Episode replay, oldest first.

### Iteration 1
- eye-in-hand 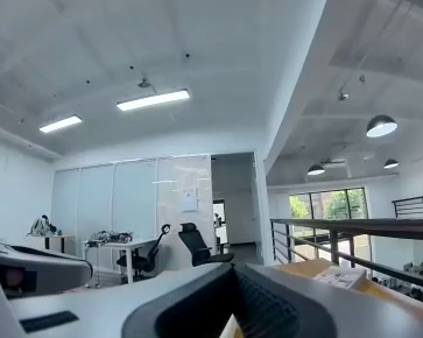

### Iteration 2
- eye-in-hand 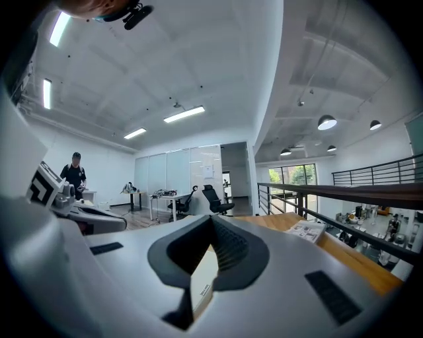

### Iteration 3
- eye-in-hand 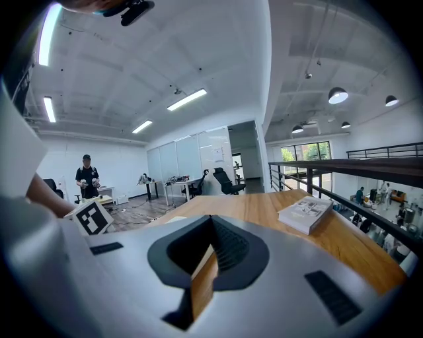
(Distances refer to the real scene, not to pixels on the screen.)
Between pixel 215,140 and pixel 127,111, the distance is 3.7 metres.
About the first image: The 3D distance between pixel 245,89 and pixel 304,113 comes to 1.7 metres.
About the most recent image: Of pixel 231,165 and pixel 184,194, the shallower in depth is pixel 231,165.
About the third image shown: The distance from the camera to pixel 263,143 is 2.6 metres.
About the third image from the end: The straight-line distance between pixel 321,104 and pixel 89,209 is 5.8 metres.
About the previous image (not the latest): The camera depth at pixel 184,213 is 3.2 metres.
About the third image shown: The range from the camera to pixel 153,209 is 2.7 metres.
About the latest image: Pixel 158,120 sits 4.1 metres from the camera.
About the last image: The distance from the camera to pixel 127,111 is 3.0 metres.
